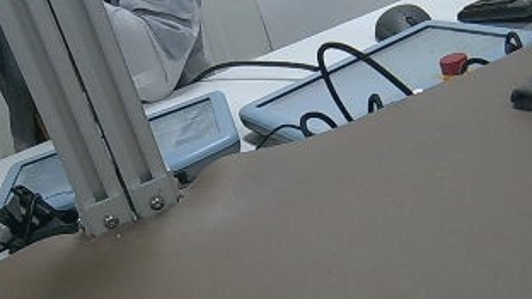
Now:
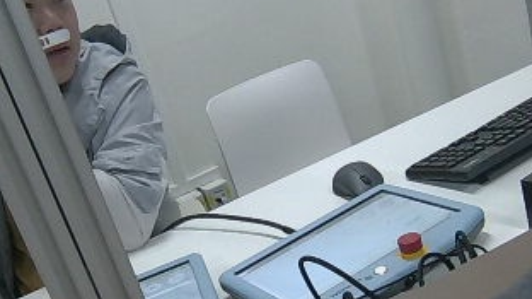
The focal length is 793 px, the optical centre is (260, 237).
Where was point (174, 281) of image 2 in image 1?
[192, 116]
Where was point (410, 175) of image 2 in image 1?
[462, 17]
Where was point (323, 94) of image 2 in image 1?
out of view
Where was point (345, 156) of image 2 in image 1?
[392, 7]
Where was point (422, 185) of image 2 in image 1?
[474, 23]
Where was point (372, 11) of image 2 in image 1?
out of view
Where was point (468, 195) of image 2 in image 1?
[526, 31]
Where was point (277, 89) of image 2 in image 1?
out of view
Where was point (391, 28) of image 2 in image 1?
out of view
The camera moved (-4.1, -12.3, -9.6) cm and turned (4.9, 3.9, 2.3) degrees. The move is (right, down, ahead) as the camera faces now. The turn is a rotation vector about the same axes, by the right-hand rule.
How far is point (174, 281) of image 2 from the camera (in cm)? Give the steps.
Match in image 1: (192, 116)
Lens distortion: small
Without the rotation = (192, 116) rotated by (-4.9, -3.9, -2.3) degrees = (135, 188)
Disparity in y = 188 - 281 = -93 px
Pixels from centre = 188 - 237 = -49 px
Depth = (focal length * move down - pixels from centre * move ahead) / disparity = (793 * (-12.3) - (-49) * (-9.6)) / (-93) = (-9753.9 - 470.4) / (-93) = -10224.3 / (-93) = 109.9 cm
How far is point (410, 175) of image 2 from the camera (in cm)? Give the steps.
Match in image 1: (462, 17)
Lens distortion: small
Without the rotation = (462, 17) rotated by (-4.9, -3.9, -2.3) degrees = (395, 85)
Disparity in y = 85 - 175 = -90 px
Pixels from centre = 85 - 237 = -152 px
Depth = (focal length * move down - pixels from centre * move ahead) / disparity = (793 * (-12.3) - (-152) * (-9.6)) / (-90) = (-9753.9 - 1459.2) / (-90) = -11213.1 / (-90) = 124.6 cm
